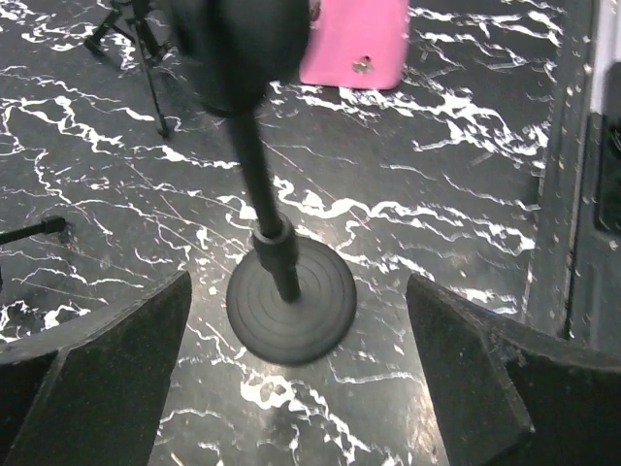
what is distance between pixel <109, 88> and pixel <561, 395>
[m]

0.501 m

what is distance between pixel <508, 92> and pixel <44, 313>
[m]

0.505 m

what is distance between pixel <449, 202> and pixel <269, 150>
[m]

0.183 m

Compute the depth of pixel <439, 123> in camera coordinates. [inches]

15.2 in

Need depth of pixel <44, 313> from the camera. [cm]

34.0 cm

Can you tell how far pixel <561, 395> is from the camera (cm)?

6.1 cm

